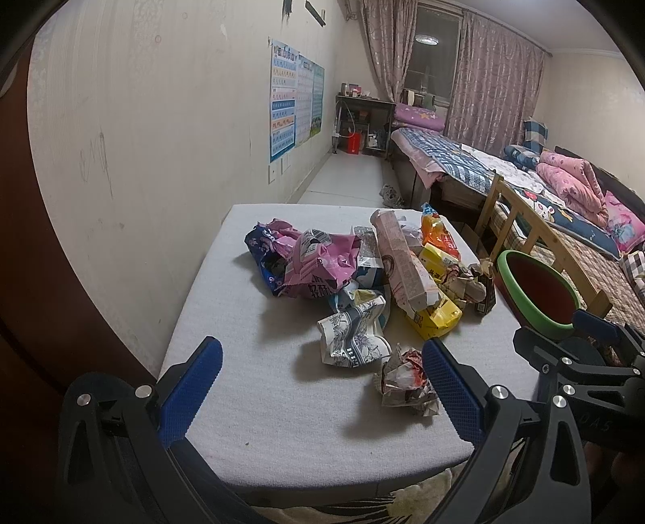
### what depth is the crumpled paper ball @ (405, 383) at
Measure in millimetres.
196 millimeters from the camera.

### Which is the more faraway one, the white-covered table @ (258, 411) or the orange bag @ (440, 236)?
I'd go with the orange bag.

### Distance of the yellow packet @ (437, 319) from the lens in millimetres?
The camera is 289 millimeters from the yellow packet @ (437, 319).

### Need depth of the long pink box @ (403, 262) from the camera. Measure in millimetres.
305 millimeters.

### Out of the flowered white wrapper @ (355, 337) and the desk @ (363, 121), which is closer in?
Should be the flowered white wrapper.

